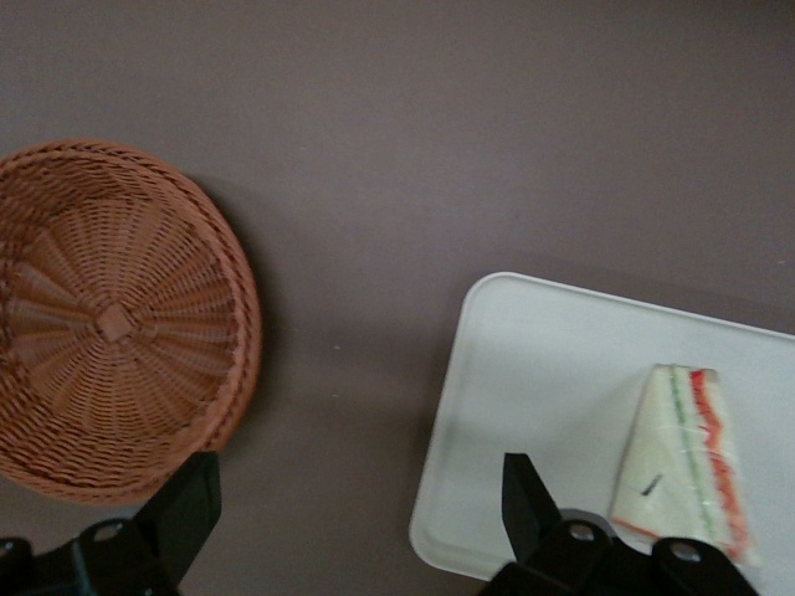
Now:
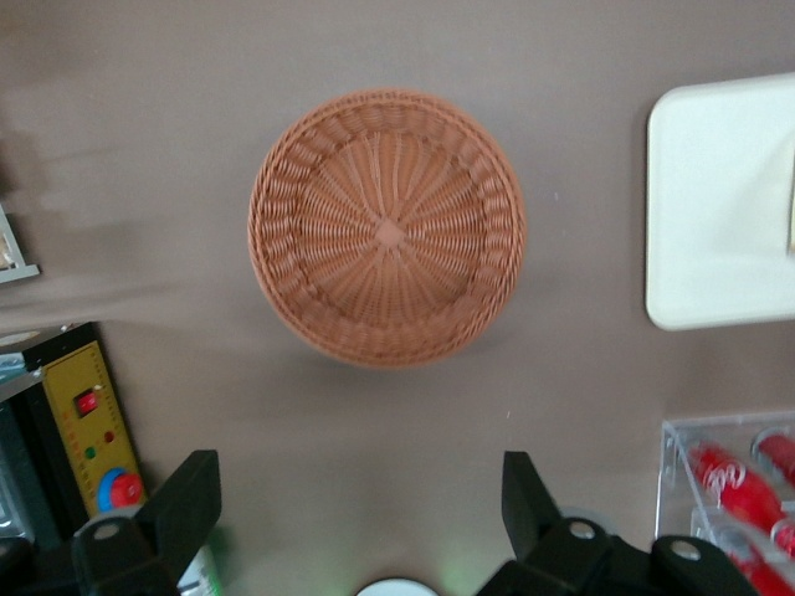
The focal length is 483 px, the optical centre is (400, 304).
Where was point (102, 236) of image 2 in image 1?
out of view
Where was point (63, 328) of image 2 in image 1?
out of view
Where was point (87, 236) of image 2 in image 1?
out of view
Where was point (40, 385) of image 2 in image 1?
out of view
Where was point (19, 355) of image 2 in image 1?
out of view
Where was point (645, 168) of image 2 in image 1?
[453, 351]
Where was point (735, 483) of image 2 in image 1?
out of view
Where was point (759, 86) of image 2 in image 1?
[612, 302]
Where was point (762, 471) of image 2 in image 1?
out of view
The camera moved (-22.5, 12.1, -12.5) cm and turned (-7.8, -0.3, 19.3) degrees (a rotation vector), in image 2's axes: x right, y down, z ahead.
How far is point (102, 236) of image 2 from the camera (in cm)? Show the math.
Same point in image 1: out of view, so can't triangulate
Depth ≈ 57.2 cm
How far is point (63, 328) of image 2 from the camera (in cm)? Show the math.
Same point in image 1: out of view, so can't triangulate
Depth ≈ 56.2 cm
